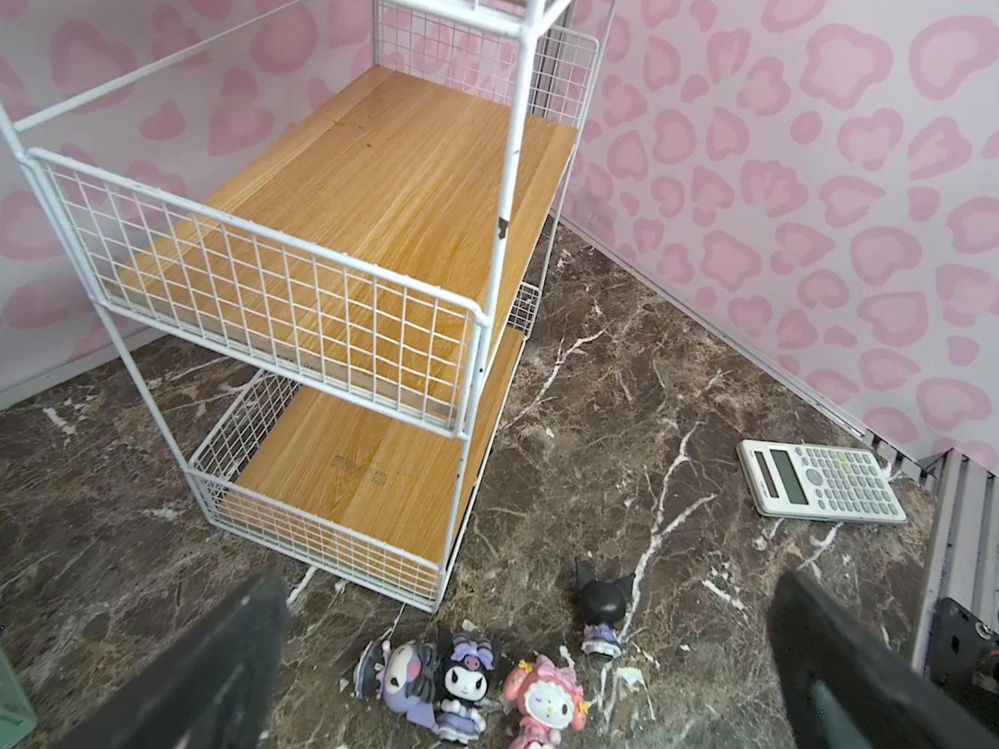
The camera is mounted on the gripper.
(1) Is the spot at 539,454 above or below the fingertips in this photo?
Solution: above
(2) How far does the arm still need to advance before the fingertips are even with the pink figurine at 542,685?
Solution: 5.5 in
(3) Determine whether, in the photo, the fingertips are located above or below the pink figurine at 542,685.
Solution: above
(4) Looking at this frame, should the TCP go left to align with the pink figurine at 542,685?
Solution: nope
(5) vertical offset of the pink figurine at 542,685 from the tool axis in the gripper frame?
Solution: 11.4 in down
